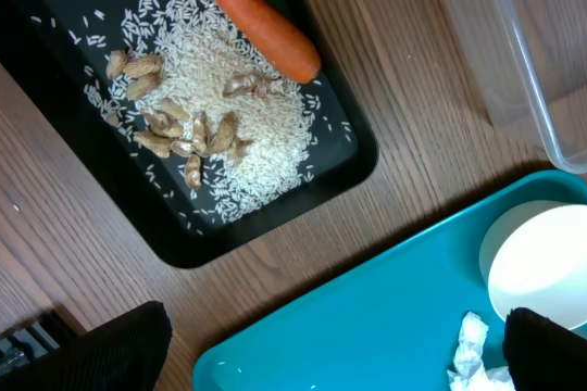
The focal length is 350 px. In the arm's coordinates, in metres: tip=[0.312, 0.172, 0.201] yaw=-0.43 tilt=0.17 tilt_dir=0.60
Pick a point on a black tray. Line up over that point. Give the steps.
Black tray: pixel (34, 48)
Spot straight below the gripper: (316, 160)
Error right in the image ≈ -0.195 m
Error up in the image ≈ 0.082 m
Image right, in the arm's axes = (cos(yaw), sin(yaw)) = (cos(-0.43), sin(-0.43)) = (0.909, -0.417)
Image up, in the arm's axes = (-sin(yaw), cos(yaw)) = (0.417, 0.909)
Move = error right × image right + error up × image up = -0.195 × (0.909, -0.417) + 0.082 × (0.417, 0.909) = (-0.143, 0.156) m
New position = tip + move = (0.312, 0.172) + (-0.143, 0.156) = (0.169, 0.328) m
Distance to move = √((-0.143)² + 0.156²) = 0.212 m
Lined up to begin with (within 0.02 m)? 0.212 ≥ 0.02, so no
